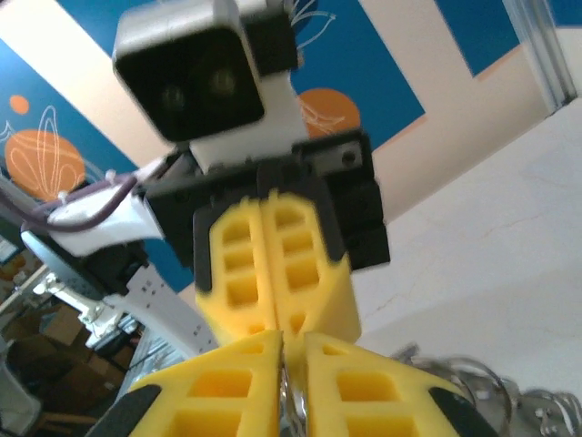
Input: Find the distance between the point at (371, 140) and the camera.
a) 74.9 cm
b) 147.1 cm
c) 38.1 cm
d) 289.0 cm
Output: a) 74.9 cm
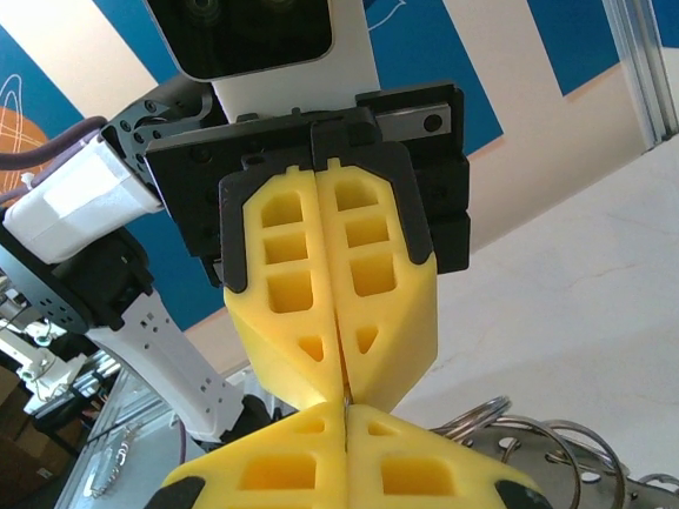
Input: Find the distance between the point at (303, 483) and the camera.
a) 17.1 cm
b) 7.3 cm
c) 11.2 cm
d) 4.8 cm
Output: b) 7.3 cm
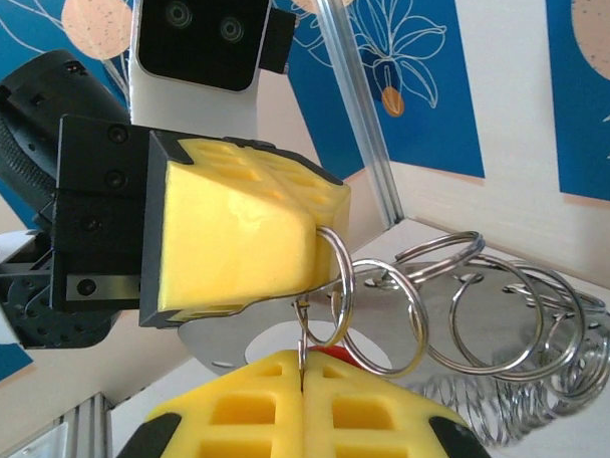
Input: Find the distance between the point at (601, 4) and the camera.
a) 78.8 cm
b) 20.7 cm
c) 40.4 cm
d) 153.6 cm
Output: c) 40.4 cm
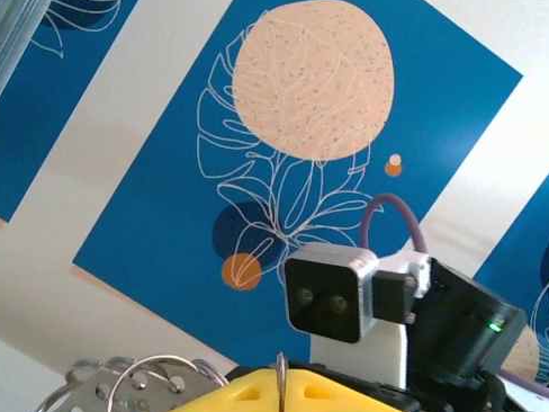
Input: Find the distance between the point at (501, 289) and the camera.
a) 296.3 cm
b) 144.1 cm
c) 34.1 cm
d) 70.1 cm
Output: d) 70.1 cm
